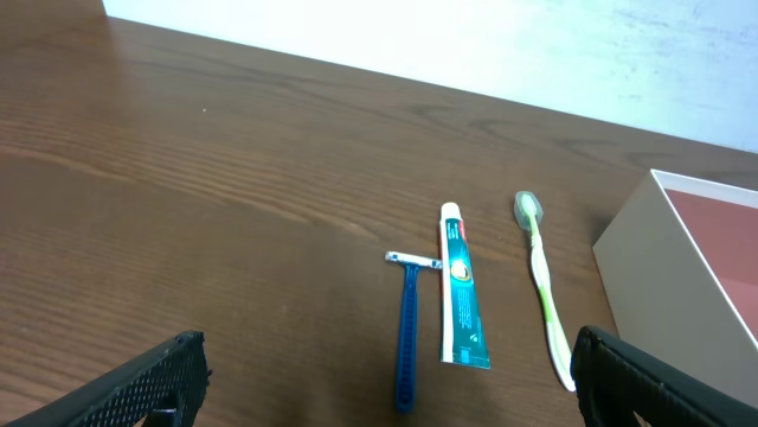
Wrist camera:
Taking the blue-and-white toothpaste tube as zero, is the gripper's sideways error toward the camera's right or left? left
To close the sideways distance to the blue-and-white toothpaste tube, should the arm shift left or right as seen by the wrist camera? right
